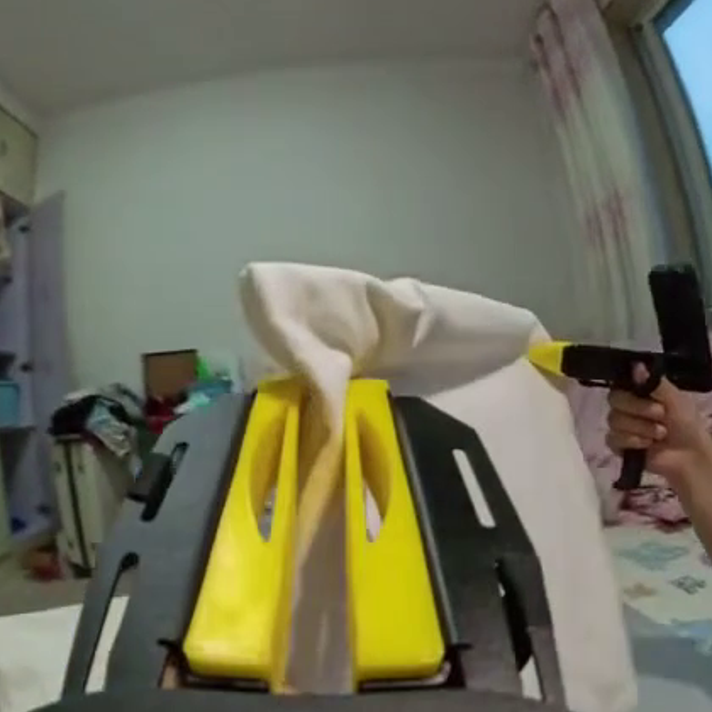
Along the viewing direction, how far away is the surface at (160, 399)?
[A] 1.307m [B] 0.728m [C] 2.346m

C

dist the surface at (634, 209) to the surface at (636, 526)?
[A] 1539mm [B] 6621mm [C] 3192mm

A

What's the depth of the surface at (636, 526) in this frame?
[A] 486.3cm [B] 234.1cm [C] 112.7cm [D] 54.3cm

C

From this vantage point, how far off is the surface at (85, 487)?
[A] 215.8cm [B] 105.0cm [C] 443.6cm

A

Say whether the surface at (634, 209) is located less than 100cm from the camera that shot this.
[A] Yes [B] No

B

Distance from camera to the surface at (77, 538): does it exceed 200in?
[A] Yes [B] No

B

